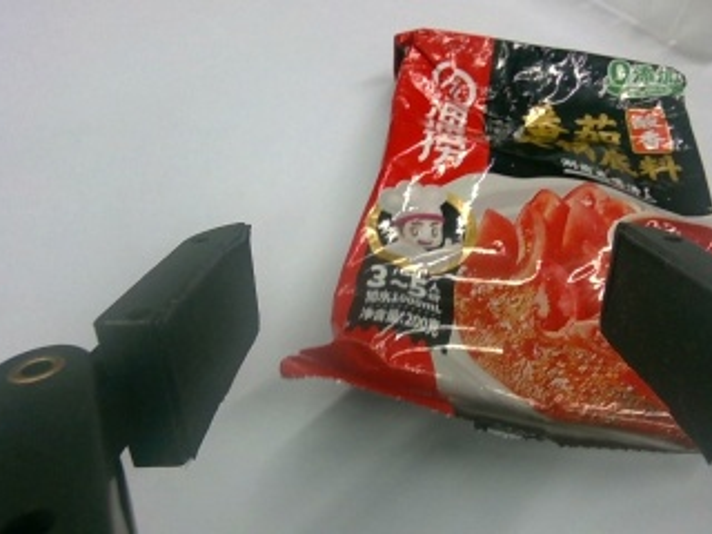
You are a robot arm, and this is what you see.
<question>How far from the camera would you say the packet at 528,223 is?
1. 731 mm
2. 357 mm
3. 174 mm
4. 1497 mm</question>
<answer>3</answer>
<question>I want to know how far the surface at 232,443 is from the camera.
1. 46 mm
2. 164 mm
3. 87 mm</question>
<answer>2</answer>
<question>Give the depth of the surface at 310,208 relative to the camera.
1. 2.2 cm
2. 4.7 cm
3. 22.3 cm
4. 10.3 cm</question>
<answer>3</answer>
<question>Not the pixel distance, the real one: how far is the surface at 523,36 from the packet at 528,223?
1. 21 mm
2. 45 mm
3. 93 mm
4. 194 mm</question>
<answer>4</answer>
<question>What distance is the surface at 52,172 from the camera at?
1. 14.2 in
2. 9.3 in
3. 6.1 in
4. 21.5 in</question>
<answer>2</answer>
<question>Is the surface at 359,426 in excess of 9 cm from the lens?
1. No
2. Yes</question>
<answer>2</answer>
